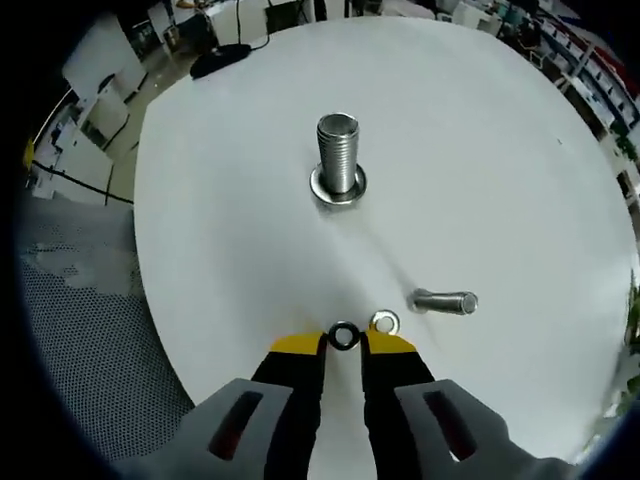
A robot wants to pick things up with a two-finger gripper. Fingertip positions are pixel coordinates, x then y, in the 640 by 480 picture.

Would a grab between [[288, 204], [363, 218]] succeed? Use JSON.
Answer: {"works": false, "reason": "misses"}

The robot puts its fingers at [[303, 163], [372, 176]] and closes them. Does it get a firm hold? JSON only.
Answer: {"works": true}

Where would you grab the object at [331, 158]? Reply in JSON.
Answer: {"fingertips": [[301, 163], [376, 164]]}

